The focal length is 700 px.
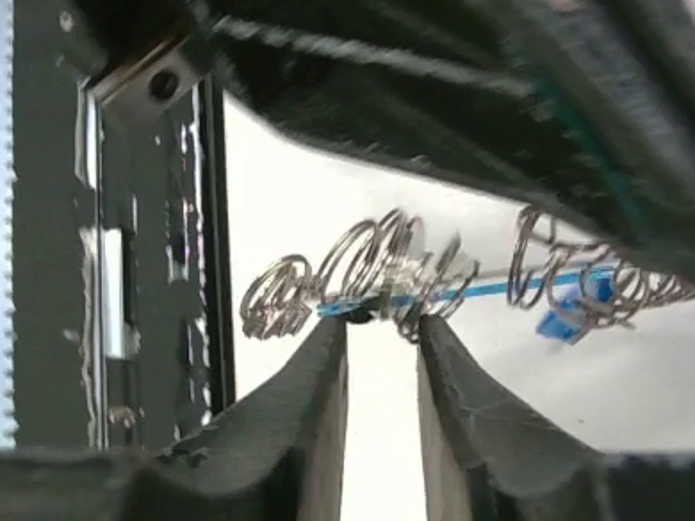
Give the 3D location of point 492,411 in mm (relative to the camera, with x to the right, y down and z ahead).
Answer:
(19, 20, 91)

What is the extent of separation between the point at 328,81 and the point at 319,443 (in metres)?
0.058

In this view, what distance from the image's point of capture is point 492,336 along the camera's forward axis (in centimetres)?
33.9

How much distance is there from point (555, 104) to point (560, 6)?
0.041ft

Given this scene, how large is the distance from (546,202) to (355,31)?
3.6cm

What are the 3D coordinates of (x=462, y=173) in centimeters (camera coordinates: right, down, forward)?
(1.8, -1.3, 10.6)

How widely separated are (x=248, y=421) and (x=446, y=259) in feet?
0.879

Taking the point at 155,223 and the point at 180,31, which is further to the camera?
the point at 155,223

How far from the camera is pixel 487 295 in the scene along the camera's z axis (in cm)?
34.3

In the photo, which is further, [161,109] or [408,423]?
[408,423]

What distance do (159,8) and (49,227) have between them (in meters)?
0.318

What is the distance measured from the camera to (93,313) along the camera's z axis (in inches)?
15.22

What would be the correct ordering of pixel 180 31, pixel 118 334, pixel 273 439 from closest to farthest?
1. pixel 273 439
2. pixel 180 31
3. pixel 118 334

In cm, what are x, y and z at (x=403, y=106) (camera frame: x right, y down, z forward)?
(0.9, -2.4, 10.9)

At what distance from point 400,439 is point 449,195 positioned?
12.5cm

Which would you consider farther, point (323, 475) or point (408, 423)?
point (408, 423)

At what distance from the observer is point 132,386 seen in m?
0.378

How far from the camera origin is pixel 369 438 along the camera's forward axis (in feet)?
1.138

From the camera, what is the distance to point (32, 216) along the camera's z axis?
403 millimetres

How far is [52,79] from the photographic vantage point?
412 mm

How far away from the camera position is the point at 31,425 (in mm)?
386

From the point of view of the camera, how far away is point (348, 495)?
13.63 inches

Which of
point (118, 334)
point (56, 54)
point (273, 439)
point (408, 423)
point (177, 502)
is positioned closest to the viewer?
point (177, 502)
